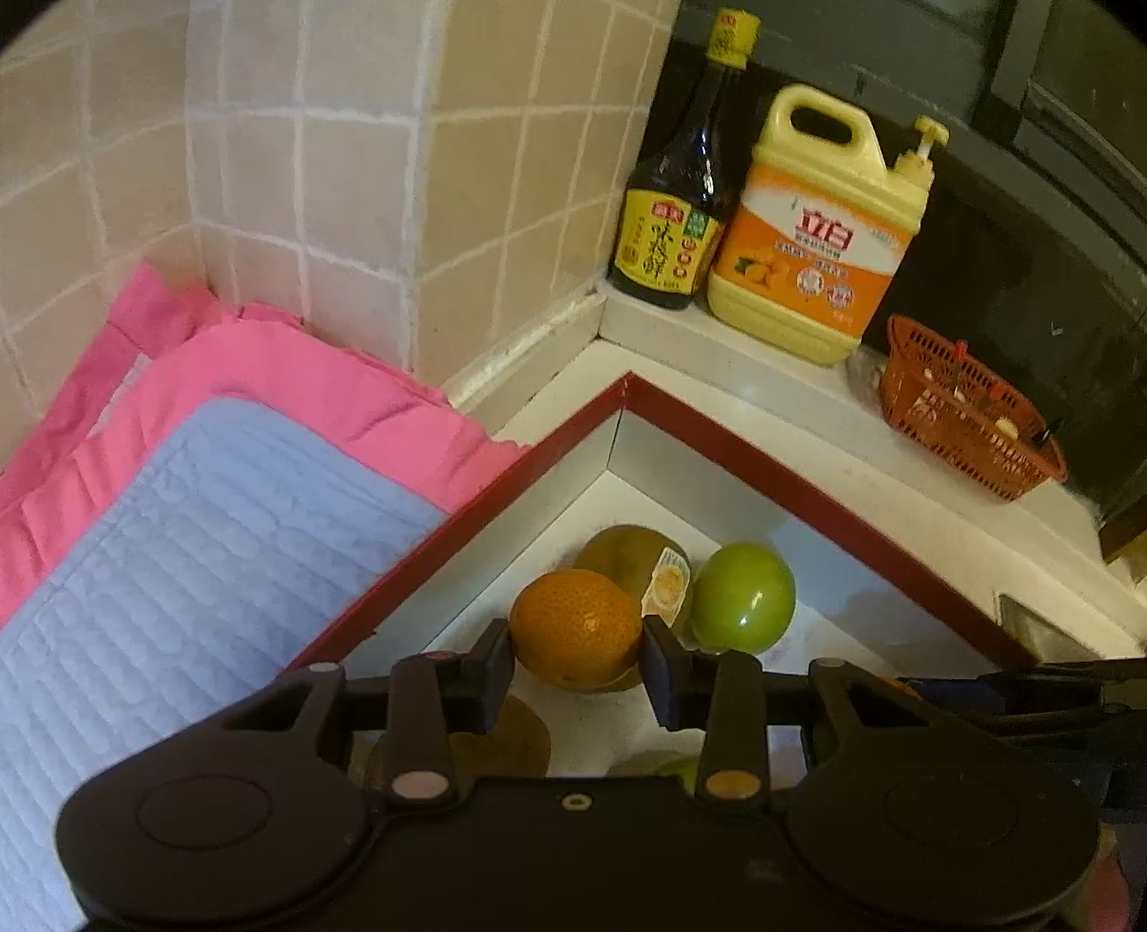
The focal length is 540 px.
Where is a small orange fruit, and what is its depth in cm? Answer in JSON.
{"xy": [575, 629], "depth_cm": 12.8}
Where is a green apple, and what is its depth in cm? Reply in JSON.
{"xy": [746, 590], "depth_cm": 20.3}
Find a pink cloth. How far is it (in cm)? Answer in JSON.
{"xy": [388, 422], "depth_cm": 24.8}
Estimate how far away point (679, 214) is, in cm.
36.5
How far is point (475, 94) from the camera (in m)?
0.174
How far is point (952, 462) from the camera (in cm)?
37.6
